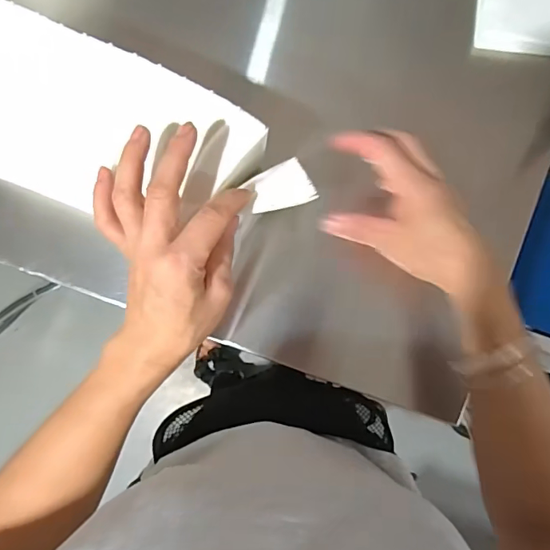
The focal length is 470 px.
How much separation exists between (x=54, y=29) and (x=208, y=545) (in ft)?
1.167

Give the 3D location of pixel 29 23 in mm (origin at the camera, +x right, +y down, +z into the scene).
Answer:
(-173, -177, 358)

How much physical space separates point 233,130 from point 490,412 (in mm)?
287

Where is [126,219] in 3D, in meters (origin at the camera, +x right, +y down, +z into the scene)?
(-0.094, -0.034, 0.312)

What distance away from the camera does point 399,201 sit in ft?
1.148

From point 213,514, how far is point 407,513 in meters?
0.105

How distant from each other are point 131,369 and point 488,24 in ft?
1.491

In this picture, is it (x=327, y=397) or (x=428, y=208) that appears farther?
(x=327, y=397)

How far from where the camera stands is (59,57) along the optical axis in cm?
36.7

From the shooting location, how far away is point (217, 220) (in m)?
0.313

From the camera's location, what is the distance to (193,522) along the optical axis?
0.731 feet

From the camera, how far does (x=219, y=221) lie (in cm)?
31.3

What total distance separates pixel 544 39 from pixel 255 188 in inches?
13.37

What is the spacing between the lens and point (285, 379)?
686mm

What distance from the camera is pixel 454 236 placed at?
1.074 ft

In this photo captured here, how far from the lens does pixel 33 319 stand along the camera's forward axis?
1.355m

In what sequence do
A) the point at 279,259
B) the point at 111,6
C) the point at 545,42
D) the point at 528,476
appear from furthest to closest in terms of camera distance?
1. the point at 279,259
2. the point at 111,6
3. the point at 545,42
4. the point at 528,476

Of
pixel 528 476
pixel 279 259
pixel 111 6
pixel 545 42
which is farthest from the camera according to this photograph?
pixel 279 259

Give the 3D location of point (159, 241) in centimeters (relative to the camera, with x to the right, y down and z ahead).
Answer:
(-7.3, -2.1, 30.7)

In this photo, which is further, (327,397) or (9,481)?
(327,397)

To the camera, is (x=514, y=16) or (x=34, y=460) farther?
(x=514, y=16)

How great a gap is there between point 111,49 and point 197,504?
0.313 meters

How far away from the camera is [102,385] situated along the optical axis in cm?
33.1
